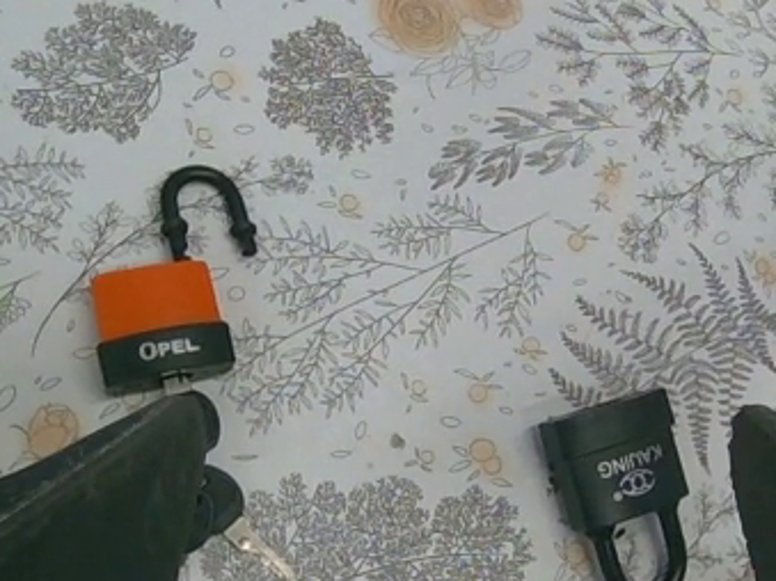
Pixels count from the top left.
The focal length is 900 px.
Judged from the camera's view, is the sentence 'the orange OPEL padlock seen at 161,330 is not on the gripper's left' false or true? False
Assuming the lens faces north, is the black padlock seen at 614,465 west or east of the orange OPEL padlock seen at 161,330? East
